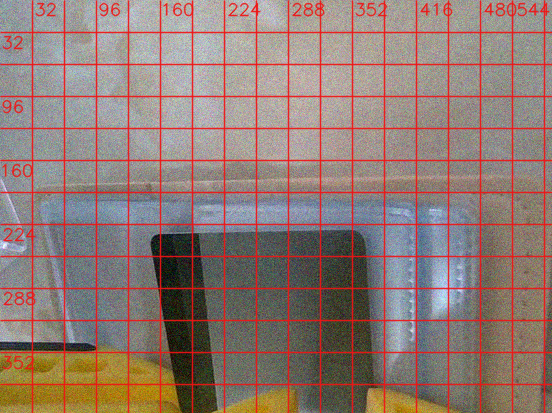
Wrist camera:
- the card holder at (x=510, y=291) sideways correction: Right: 0.032 m
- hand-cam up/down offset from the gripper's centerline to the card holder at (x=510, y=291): Up: 0.033 m
